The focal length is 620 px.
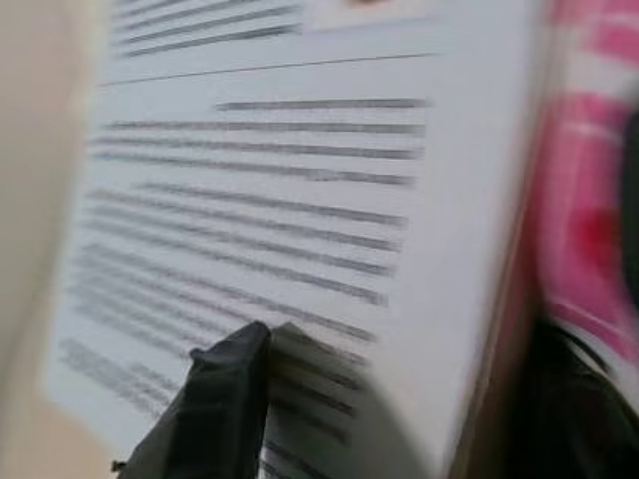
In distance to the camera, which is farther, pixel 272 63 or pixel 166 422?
pixel 272 63

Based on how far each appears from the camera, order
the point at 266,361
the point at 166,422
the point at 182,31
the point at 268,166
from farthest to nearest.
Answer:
the point at 182,31
the point at 268,166
the point at 266,361
the point at 166,422

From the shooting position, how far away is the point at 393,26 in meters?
0.113

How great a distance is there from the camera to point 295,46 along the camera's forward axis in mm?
135

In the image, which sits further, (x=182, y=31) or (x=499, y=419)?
(x=182, y=31)

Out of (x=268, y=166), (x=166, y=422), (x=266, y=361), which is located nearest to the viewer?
(x=166, y=422)

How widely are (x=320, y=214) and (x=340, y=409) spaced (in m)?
0.037

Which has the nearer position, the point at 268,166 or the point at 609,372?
the point at 609,372

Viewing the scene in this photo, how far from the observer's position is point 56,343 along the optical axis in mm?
180

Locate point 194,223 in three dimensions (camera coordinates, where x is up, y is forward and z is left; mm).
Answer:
(4, 153, 30)

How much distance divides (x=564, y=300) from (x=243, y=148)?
0.084m

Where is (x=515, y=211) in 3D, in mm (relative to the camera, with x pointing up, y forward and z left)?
(4, 87, -27)

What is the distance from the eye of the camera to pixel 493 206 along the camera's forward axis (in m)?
0.089

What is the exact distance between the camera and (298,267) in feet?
0.391

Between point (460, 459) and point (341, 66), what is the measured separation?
0.247ft

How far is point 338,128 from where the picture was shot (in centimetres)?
11.9

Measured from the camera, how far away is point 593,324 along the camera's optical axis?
8.1 centimetres

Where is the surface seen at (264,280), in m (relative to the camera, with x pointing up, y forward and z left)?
(-0.008, 0.127, 0.011)

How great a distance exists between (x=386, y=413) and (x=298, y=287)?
0.104ft

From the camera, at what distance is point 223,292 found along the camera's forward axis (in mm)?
137

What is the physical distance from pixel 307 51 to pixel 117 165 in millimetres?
80

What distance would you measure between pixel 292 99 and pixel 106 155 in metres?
0.083

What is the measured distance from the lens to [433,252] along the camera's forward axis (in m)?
0.095
